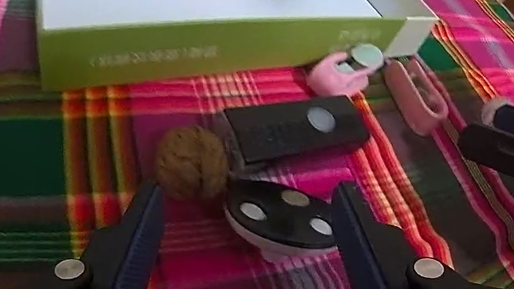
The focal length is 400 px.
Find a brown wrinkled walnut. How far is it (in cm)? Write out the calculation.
Position in the image: (191, 167)
Edges: (154, 163), (227, 163)
Size in pixels = 227 - 154 = 73 px
True size ≈ 2.7 cm
Distance from the camera = focal length · true size / size in pixels = 400 · 2.7 / 73 = 14.8 cm
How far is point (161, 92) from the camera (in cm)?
18.5
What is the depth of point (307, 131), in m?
0.166
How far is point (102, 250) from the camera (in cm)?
8.2
